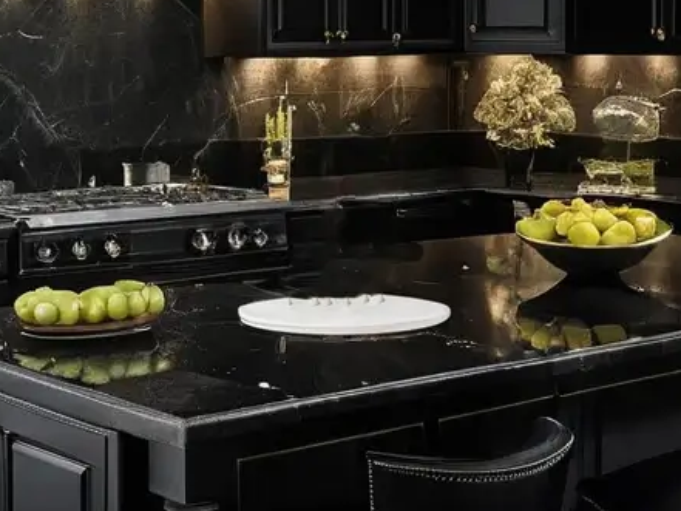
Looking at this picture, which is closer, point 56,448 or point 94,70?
point 56,448

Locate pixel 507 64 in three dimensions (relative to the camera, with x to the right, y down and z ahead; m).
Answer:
(0.79, -0.91, 7.97)

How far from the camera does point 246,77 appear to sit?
288 inches

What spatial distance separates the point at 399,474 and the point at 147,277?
11.1 feet

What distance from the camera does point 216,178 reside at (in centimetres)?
724

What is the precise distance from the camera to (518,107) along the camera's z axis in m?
7.19

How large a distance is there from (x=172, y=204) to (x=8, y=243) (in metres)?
0.72

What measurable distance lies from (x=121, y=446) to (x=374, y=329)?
765 mm

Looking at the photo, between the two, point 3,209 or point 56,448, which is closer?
point 56,448

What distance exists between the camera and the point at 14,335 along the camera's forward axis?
357cm

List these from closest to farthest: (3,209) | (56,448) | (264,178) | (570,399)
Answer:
(56,448), (570,399), (3,209), (264,178)

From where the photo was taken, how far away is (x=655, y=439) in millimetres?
4236

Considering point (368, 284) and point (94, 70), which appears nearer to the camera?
point (368, 284)

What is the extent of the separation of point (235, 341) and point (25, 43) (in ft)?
10.9

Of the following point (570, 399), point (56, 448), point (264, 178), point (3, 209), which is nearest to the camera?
point (56, 448)

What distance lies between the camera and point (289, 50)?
22.7 feet

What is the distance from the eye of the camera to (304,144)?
24.8ft

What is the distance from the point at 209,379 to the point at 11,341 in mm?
552

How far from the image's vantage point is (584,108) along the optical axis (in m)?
7.85

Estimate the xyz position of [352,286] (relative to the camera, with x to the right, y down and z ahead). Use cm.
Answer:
(3, 8, 423)

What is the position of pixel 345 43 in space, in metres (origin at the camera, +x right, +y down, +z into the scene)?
(0.02, -0.90, 7.07)

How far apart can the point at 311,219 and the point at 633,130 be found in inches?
58.8

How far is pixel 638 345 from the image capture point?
3.58 m
